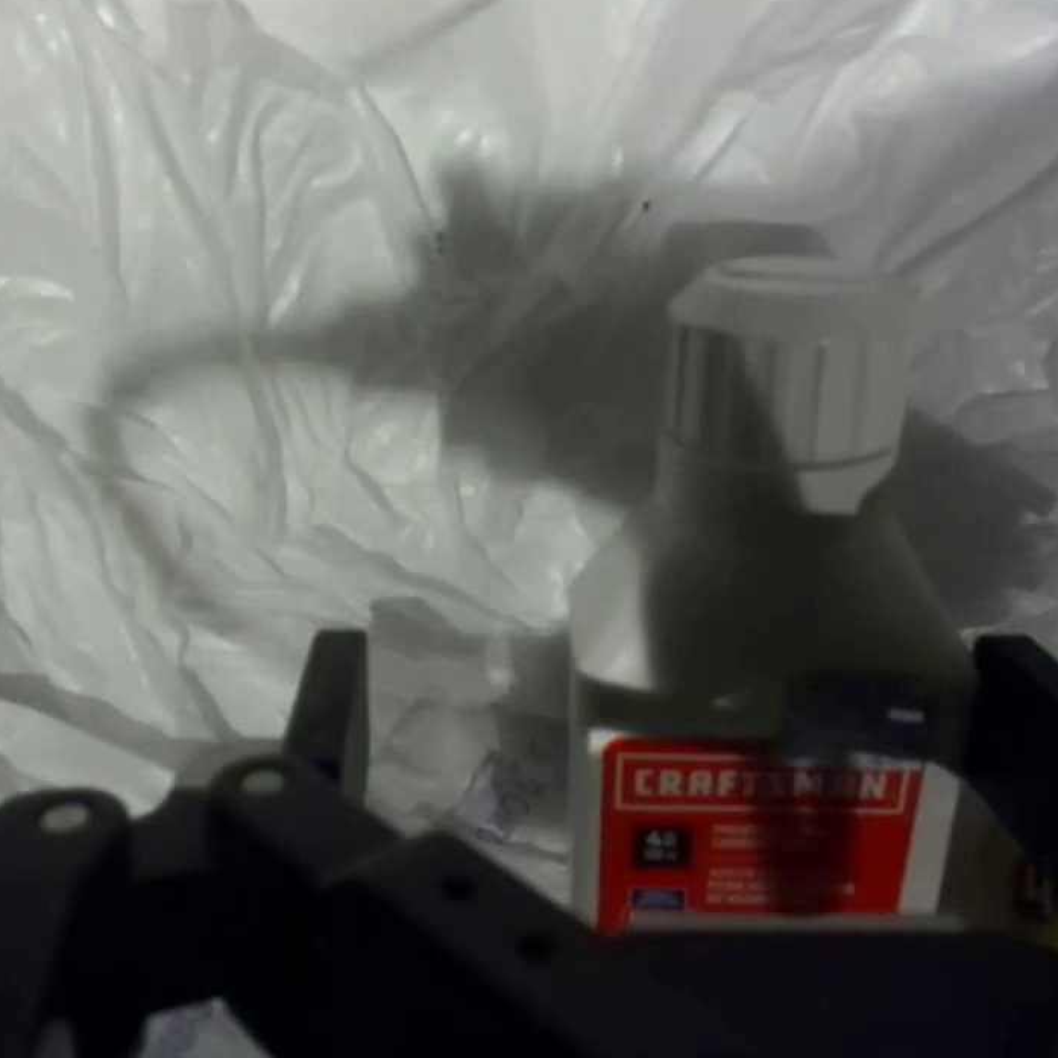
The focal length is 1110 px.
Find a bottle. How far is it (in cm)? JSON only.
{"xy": [774, 665], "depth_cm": 15.0}
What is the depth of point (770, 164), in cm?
15.5
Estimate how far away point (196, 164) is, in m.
0.165
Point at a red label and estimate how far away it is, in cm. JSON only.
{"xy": [747, 832], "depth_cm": 15.9}
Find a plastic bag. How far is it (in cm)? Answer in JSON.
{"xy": [120, 365], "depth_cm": 17.9}
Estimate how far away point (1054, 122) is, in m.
0.147
